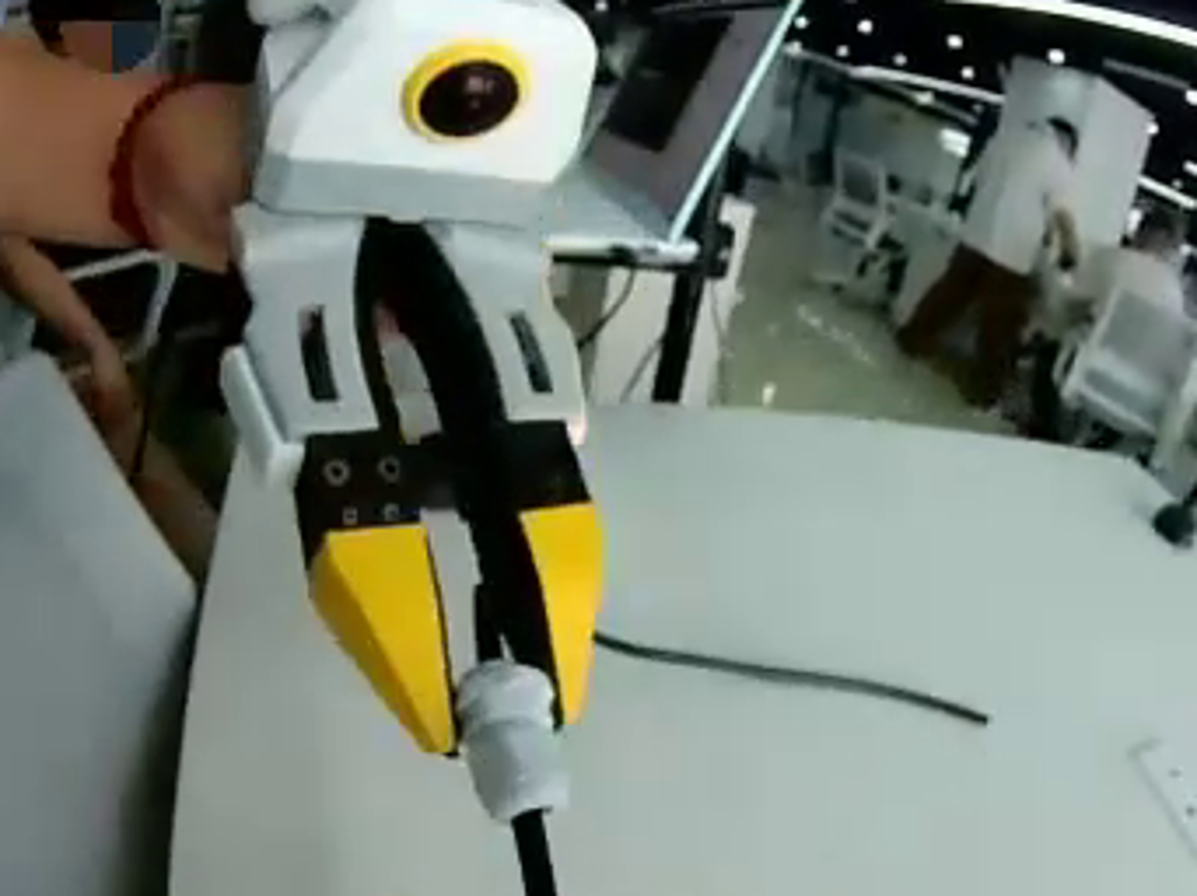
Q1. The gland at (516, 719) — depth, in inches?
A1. 5.6

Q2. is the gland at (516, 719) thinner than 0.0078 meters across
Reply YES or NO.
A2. NO

